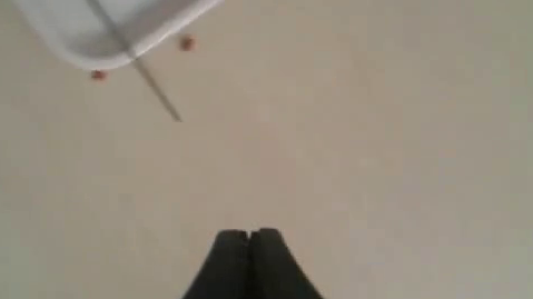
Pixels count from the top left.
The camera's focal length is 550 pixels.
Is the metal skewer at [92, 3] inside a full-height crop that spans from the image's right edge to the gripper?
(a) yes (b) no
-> b
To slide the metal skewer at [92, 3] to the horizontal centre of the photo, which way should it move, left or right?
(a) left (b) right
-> b
